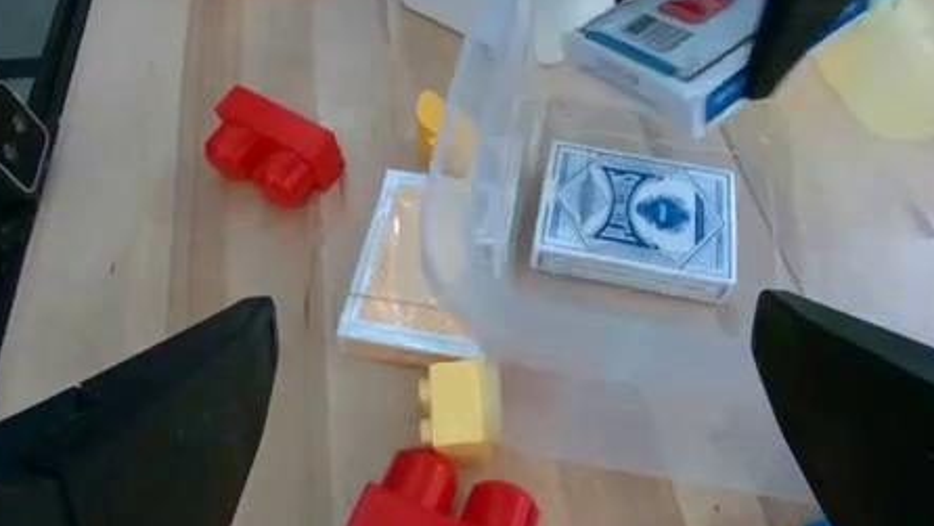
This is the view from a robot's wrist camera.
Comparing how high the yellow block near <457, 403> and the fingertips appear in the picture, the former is lower.
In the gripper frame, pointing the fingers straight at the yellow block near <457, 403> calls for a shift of 0.015 m to the left and 0.100 m down.
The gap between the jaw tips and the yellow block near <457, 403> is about 0.158 m.
